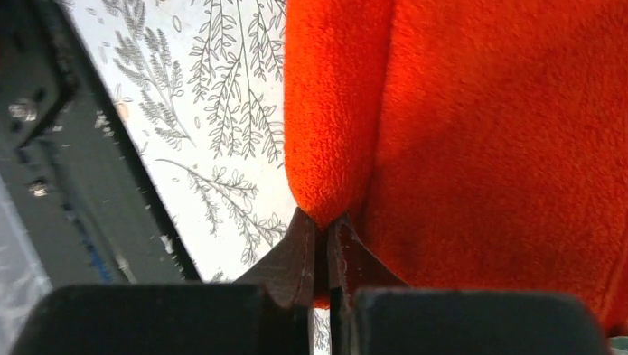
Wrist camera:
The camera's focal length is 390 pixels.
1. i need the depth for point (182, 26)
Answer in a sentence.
The depth at point (182, 26) is 0.184 m.
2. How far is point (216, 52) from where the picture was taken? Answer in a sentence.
The distance from the camera to point (216, 52) is 0.177 m.
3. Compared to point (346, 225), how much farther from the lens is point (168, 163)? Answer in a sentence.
With point (346, 225) set to zero depth, point (168, 163) sits at 0.082 m.
